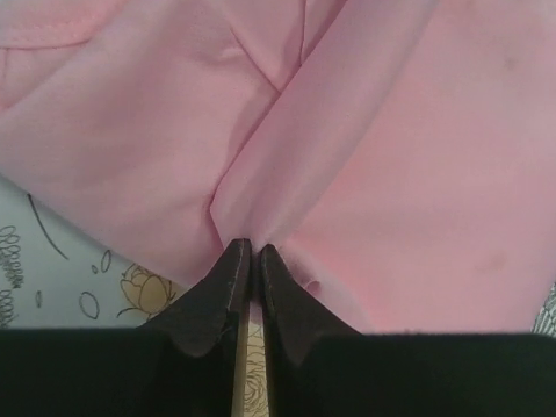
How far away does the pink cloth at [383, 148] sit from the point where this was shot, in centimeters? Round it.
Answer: 18
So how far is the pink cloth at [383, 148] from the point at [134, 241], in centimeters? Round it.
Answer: 10
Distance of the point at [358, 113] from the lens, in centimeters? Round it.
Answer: 16
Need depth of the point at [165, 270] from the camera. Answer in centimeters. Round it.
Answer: 15
